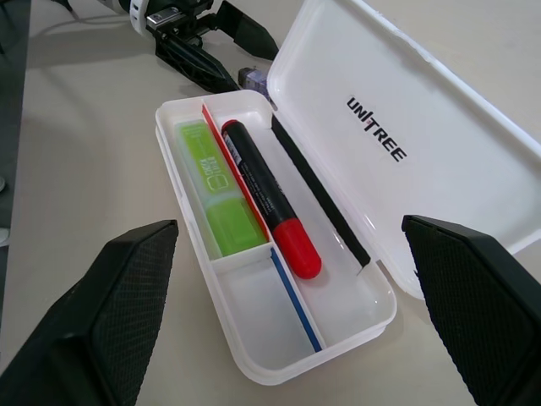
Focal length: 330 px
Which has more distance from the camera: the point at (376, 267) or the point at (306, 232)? The point at (306, 232).
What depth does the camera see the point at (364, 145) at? About 19.4 centimetres.
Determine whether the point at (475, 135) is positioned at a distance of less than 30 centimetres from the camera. Yes.
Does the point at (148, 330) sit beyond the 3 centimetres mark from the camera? Yes.
